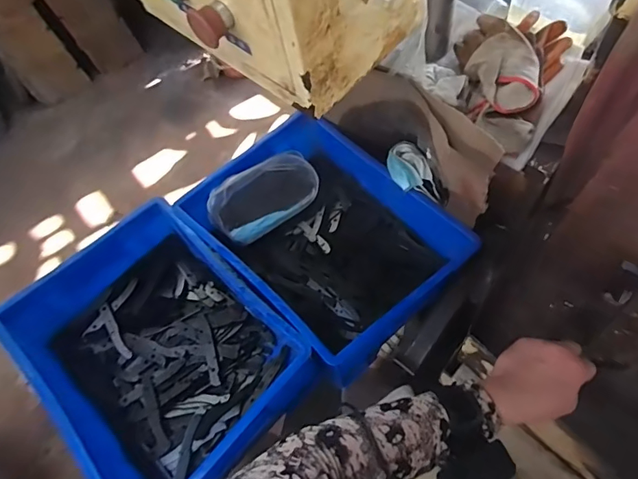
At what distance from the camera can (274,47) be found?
17.04 inches

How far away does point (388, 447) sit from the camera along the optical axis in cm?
39.2

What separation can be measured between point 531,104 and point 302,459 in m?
0.494

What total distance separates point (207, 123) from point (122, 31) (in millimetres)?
516

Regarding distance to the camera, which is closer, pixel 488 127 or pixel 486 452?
pixel 486 452

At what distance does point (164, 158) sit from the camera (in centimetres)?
182.8

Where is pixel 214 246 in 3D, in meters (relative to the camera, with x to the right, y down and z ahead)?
(-0.162, 0.009, 0.751)

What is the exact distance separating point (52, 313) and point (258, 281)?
1.123 ft

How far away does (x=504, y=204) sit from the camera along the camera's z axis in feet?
2.306

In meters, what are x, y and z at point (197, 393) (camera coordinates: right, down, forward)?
(-0.184, 0.238, 0.740)

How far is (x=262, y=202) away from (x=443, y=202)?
324 mm

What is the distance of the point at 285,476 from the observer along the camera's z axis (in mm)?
344

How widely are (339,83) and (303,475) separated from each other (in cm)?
36.5

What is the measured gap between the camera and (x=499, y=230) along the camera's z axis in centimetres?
73.5

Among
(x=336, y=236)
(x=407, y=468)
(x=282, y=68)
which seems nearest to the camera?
(x=407, y=468)

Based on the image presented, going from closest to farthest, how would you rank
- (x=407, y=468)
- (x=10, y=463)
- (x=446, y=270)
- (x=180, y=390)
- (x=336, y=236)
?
(x=407, y=468), (x=446, y=270), (x=180, y=390), (x=336, y=236), (x=10, y=463)

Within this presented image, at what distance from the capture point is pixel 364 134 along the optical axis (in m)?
0.756

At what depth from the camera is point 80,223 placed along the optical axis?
165.0 centimetres

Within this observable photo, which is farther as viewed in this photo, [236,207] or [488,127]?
[236,207]

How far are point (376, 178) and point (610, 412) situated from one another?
19.63 inches

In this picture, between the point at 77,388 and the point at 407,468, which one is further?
the point at 77,388

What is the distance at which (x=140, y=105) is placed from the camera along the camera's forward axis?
2000 millimetres

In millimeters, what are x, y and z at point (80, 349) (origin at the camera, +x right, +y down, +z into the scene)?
(-374, 174, 783)
